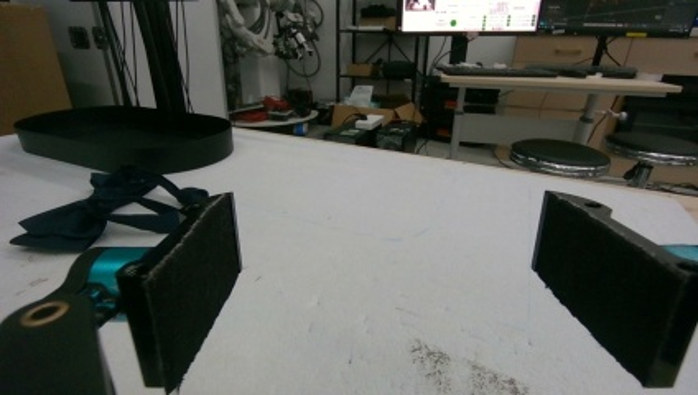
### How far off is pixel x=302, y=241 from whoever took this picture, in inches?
10.0 in

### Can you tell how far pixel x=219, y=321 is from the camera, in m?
0.181 m

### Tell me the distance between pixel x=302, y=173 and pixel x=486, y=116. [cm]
162.2 cm

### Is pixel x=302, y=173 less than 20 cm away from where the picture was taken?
no

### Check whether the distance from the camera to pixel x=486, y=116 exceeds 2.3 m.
no

